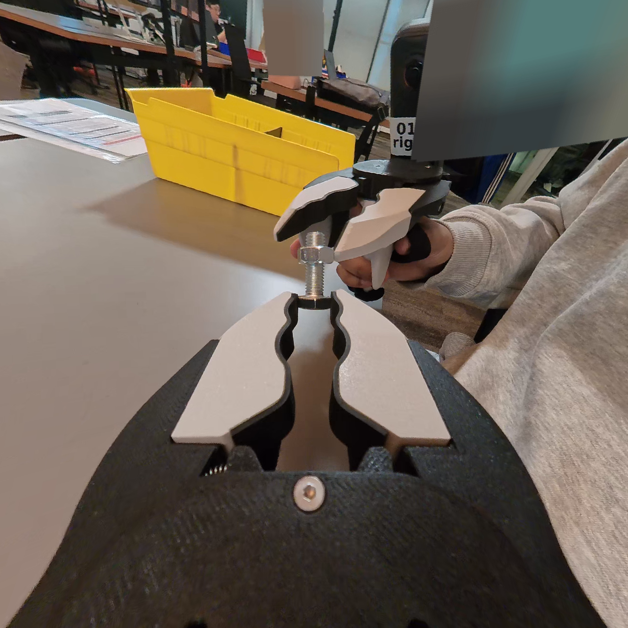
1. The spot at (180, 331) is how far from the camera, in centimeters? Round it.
22 centimeters, roughly.
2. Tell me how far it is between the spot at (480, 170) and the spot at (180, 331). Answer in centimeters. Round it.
It's about 235 centimeters.
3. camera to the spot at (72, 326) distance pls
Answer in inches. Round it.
The camera is 8 inches from the spot at (72, 326).
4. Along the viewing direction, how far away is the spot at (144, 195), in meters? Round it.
Looks like 0.36 meters.
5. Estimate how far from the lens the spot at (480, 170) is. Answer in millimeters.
That's 1876 millimeters.
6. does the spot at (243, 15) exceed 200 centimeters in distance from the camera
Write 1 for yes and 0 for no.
1
